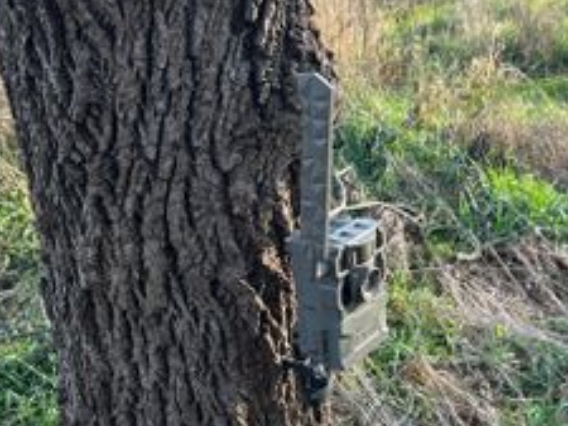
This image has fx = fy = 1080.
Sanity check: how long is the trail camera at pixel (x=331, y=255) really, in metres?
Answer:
Approx. 0.220 metres
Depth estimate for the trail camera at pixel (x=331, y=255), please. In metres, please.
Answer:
Approx. 0.735 metres
